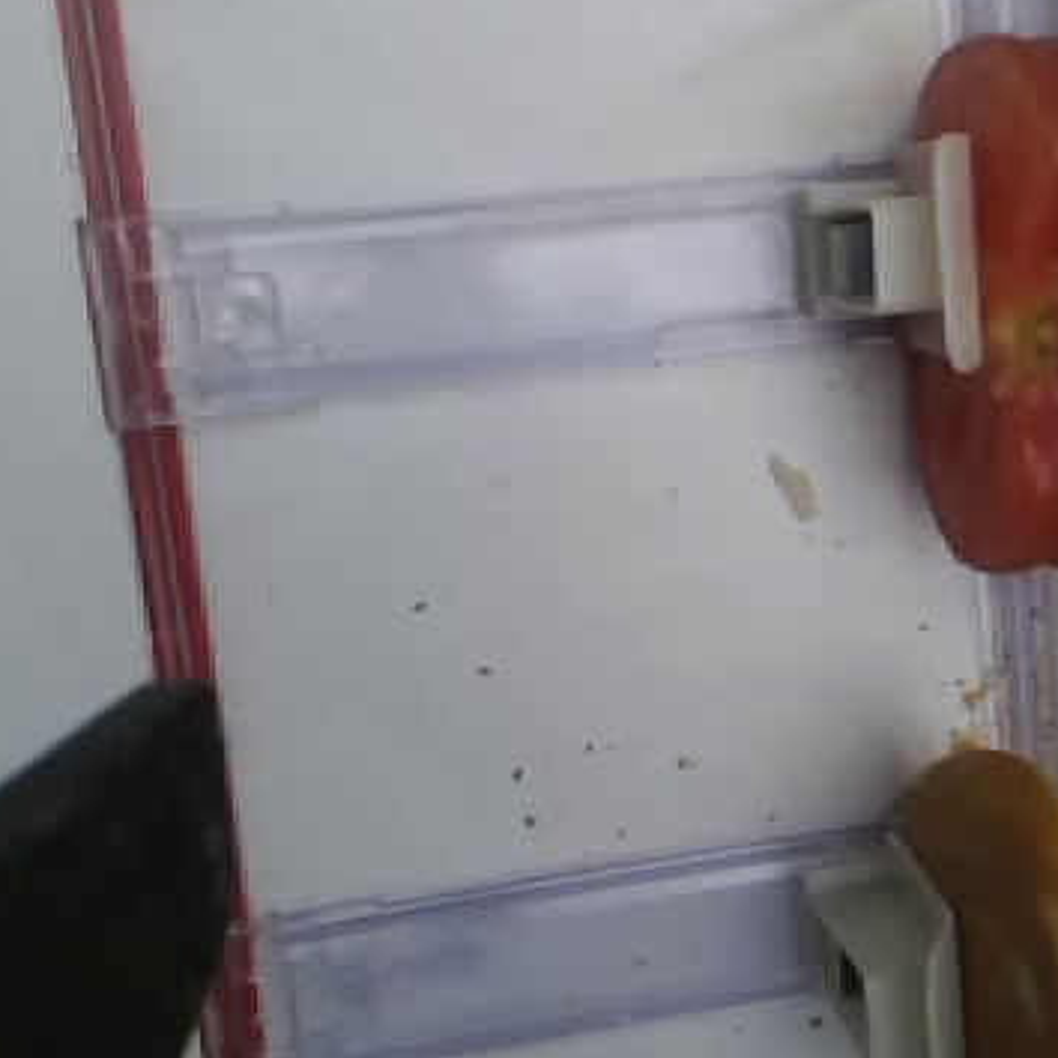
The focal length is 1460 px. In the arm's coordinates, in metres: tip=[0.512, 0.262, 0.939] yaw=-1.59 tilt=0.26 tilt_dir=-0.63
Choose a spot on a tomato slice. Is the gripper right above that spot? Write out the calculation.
Tomato slice: at (1056, 443)
Spot straight below the gripper: (520, 448)
Offset right in the image ≈ 0.085 m
Offset up in the image ≈ 0.008 m
Image right, in the arm's axes = (cos(yaw), sin(yaw)) = (cos(-1.59), sin(-1.59)) = (-0.019, -1.000)
Image up, in the arm's axes = (-sin(yaw), cos(yaw)) = (1.000, -0.019)
Move = offset right × image right + offset up × image up = 0.085 × (-0.019, -1.000) + 0.008 × (1.000, -0.019) = (0.006, -0.085) m
Goal = tip + move = (0.512, 0.262) + (0.006, -0.085) = (0.518, 0.177) m
Length of the move = √(0.006² + (-0.085)²) = 0.085 m
Lined up (within 0.02 m)? 0.085 ≥ 0.02, so no
